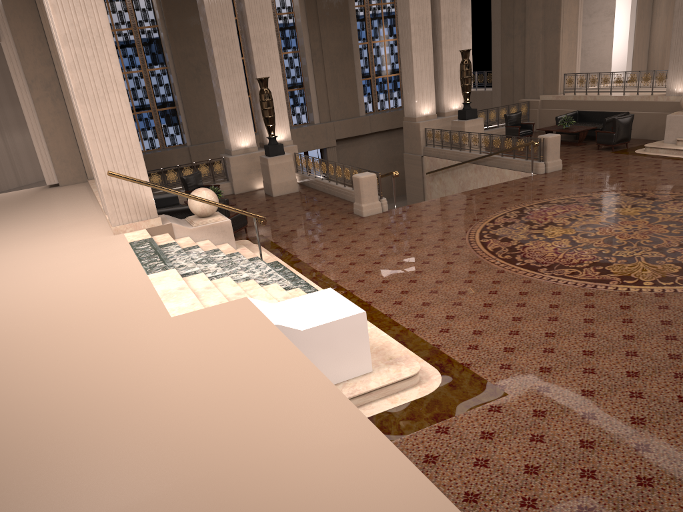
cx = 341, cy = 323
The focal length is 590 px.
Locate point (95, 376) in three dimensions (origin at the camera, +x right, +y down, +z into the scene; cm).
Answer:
(-197, 42, 470)

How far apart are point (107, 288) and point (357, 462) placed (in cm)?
453

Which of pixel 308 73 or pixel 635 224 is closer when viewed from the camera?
pixel 635 224

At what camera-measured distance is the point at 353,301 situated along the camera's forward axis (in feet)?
26.4

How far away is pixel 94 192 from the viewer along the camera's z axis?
39.9ft

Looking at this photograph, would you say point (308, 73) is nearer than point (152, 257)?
No

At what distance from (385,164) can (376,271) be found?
1769 centimetres

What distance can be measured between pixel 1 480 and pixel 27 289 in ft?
13.4

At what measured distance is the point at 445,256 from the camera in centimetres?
926

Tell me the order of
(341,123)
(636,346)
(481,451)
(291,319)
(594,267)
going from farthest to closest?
(341,123) → (594,267) → (636,346) → (291,319) → (481,451)

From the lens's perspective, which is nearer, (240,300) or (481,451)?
(481,451)

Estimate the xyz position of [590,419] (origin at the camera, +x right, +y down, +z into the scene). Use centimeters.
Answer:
(213, 82, 502)

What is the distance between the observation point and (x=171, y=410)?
409 centimetres

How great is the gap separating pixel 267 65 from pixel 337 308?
1179 cm

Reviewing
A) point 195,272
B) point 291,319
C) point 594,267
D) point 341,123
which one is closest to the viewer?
point 291,319

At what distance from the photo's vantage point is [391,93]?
24978mm

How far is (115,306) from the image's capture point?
20.1 ft

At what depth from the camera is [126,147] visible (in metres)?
8.70

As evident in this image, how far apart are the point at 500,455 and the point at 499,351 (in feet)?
5.79

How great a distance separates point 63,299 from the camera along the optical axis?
21.5 feet

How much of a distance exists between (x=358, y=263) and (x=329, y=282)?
2.86 feet

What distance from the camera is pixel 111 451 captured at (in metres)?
3.72

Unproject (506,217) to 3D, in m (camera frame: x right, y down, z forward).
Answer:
(3.06, -1.97, 10.88)
